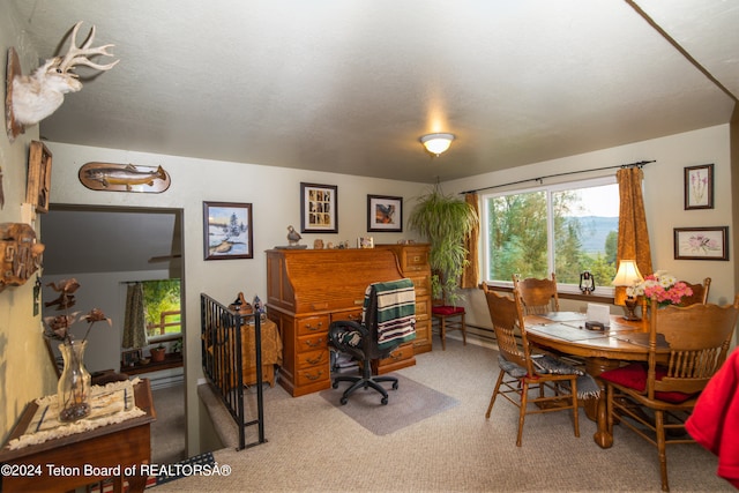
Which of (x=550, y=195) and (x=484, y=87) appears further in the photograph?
(x=550, y=195)

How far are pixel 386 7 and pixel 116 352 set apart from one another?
21.3 ft

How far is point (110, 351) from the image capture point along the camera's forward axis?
5562mm

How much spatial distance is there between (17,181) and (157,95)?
915mm

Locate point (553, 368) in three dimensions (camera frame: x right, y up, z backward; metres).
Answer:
(1.29, -0.86, -2.44)

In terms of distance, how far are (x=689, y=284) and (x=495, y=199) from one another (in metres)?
2.31

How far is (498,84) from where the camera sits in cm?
205

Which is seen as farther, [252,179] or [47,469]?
[252,179]

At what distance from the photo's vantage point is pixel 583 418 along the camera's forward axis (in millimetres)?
2729

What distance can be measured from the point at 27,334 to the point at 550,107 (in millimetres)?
3241

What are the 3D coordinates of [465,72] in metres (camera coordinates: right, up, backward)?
(0.52, 0.95, -1.89)

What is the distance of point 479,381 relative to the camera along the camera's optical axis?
348 centimetres

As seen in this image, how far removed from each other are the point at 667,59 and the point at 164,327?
24.6ft

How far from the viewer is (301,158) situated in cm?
375

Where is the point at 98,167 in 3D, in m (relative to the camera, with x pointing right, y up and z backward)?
(-2.43, 0.71, -3.13)

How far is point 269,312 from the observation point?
12.7 feet

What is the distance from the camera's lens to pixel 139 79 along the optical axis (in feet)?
6.25

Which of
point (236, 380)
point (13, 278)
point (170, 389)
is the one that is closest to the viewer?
point (13, 278)

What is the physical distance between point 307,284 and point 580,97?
8.90 feet

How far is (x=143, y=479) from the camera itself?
57.9 inches

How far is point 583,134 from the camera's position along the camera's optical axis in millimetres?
3070

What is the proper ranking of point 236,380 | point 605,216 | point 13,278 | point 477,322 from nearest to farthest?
point 13,278 → point 236,380 → point 605,216 → point 477,322
